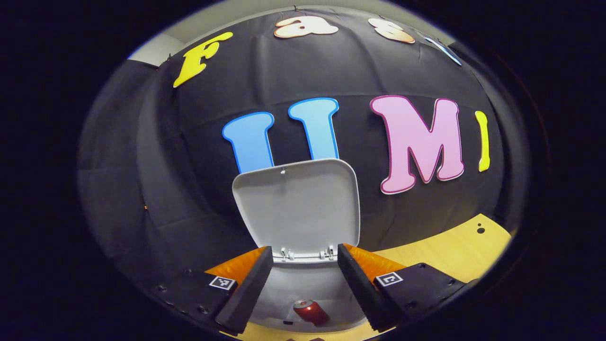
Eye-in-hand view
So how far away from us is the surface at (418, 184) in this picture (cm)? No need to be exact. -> 37 cm
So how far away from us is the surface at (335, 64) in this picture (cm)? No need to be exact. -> 31 cm
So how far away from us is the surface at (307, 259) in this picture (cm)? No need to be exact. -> 26 cm
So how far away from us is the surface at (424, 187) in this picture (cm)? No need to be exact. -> 37 cm
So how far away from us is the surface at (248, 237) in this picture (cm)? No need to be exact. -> 52 cm
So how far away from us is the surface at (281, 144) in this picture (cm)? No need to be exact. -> 39 cm
